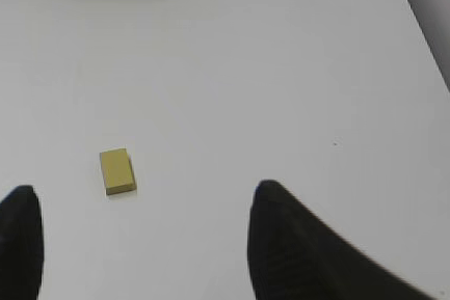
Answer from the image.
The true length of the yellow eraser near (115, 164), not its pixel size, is 1.3 inches.
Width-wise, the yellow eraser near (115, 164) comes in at 0.8 inches.
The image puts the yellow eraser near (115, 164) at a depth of 14.9 inches.
